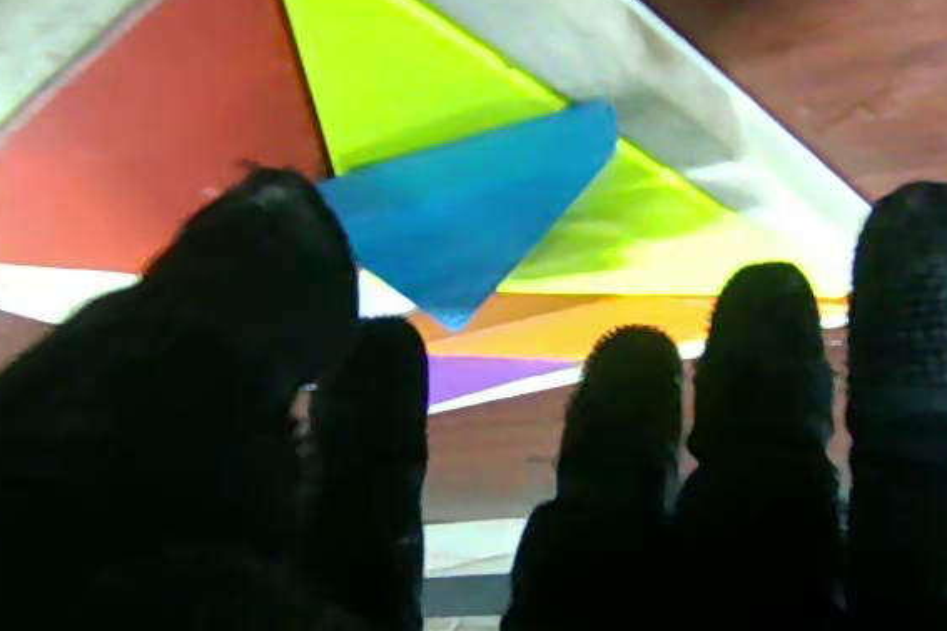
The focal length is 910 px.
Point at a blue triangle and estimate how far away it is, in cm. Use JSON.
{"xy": [450, 211], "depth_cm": 13.0}
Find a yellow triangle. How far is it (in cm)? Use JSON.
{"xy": [411, 85], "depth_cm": 12.4}
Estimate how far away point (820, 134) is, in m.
0.154
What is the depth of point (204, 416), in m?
0.073
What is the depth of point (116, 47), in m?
0.119
